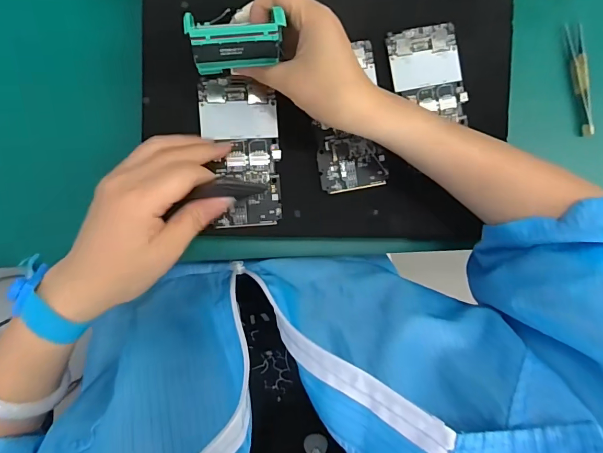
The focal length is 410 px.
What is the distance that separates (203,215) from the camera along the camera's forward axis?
284 millimetres

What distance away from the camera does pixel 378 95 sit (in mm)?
314

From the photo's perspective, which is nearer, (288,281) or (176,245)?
(176,245)

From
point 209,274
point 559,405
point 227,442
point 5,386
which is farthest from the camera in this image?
point 209,274

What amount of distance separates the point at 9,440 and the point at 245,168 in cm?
26.0

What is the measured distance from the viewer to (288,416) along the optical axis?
260mm

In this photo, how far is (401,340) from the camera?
0.288 m

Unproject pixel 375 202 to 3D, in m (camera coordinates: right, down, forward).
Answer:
(0.070, -0.023, 0.386)

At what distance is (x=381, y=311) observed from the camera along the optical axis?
1.035 ft

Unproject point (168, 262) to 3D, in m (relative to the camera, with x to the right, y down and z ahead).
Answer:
(-0.090, 0.025, 0.275)

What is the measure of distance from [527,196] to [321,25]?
0.207 m

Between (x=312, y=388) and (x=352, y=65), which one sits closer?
(x=312, y=388)

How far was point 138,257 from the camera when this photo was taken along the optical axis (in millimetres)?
259

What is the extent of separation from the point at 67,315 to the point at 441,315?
10.34 inches

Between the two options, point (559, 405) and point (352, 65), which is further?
point (352, 65)

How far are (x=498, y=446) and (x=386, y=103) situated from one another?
234 mm

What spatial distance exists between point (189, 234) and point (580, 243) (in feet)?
0.937

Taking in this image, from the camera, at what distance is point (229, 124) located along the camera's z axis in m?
0.354

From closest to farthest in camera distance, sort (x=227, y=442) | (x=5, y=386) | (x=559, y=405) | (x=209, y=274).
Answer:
(x=227, y=442) → (x=559, y=405) → (x=5, y=386) → (x=209, y=274)

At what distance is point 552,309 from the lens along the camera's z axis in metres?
0.279

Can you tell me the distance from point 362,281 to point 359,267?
0.027 m

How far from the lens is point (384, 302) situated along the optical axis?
0.327 metres

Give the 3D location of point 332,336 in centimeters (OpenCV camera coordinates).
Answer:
(2.2, 8.0, 29.8)
